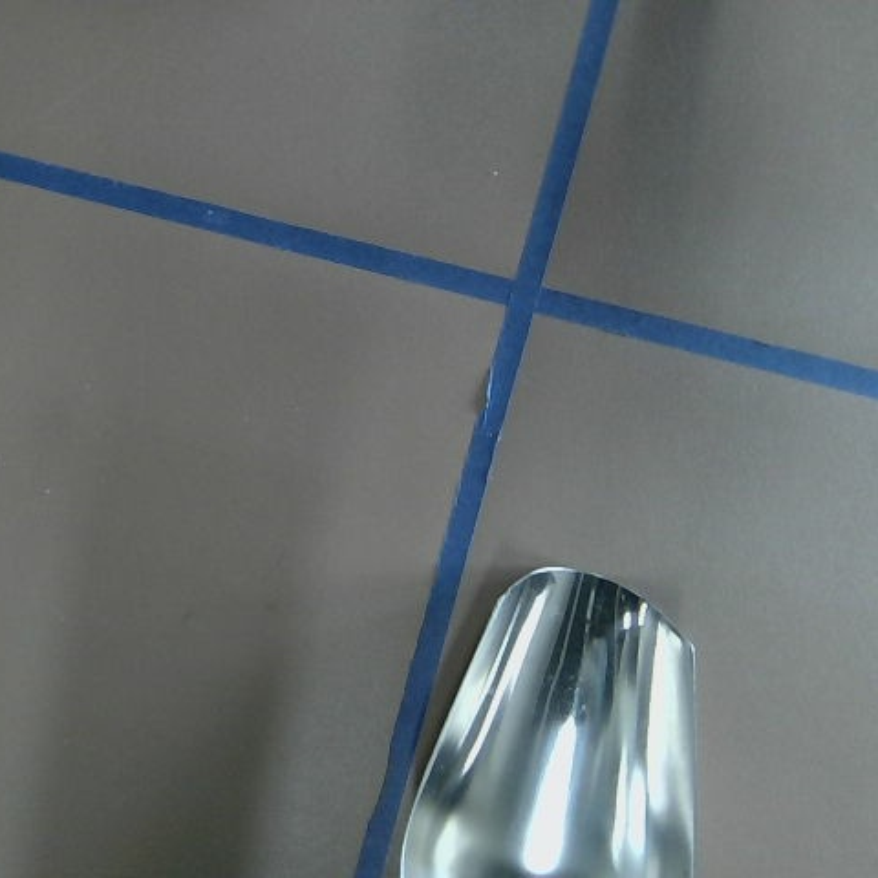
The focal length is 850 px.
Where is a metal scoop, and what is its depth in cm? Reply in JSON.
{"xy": [560, 767], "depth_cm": 30.1}
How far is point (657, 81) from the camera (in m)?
0.312
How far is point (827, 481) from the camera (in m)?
0.312
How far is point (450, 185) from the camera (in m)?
0.317
